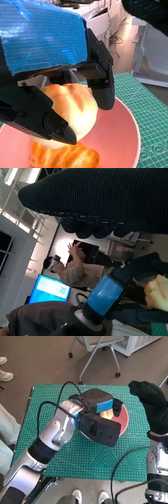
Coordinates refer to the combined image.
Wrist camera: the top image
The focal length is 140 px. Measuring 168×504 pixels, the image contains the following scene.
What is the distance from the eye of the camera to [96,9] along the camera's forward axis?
1.503 meters

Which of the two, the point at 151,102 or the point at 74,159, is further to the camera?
the point at 151,102

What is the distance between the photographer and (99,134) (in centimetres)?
25.7

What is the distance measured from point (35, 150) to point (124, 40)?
2.485m

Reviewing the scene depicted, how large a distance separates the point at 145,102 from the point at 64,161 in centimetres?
25.2

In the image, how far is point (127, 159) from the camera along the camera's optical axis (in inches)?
6.86

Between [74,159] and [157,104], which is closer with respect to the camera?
[74,159]

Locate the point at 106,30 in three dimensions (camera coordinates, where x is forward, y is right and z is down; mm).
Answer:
(1758, 286, -690)

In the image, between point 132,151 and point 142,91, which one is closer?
point 132,151

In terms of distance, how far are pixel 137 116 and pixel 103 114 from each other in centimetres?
10.3

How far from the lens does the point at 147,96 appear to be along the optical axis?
14.53 inches

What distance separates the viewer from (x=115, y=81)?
43.5 cm

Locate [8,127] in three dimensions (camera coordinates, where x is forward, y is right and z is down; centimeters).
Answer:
(19.8, -11.0, 6.3)

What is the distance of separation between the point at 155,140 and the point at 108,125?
4.09 inches

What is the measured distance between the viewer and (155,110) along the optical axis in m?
0.328

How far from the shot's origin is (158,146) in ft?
0.838

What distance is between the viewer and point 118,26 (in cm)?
273.7
